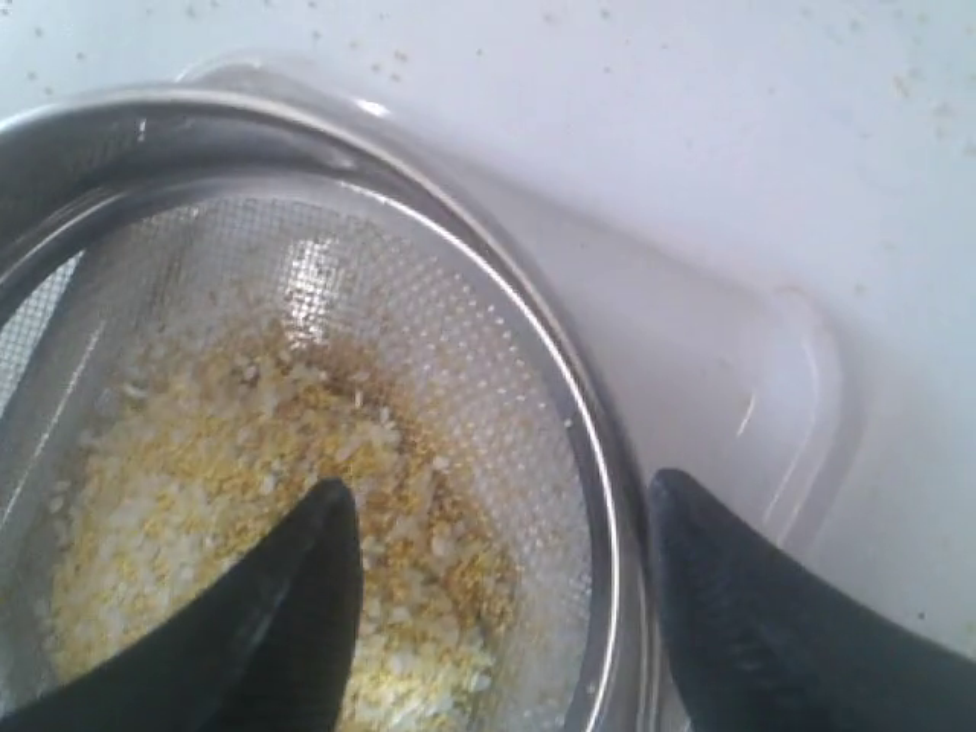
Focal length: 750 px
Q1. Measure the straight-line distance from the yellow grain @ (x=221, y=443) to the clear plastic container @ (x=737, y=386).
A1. 12.5 centimetres.

